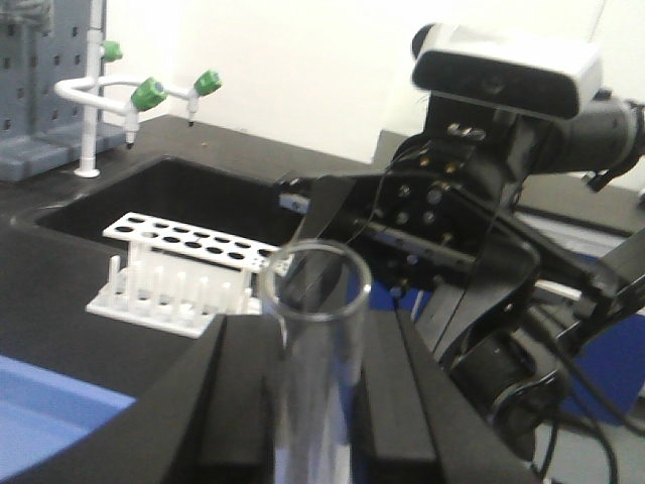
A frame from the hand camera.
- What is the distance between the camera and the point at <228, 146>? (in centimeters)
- Its depth is about 144.1 cm.
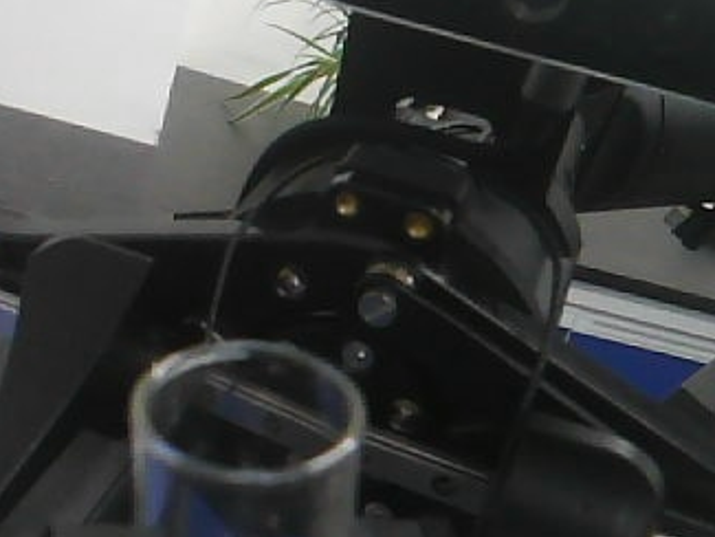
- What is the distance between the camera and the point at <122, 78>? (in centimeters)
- Its depth is about 153.8 cm.
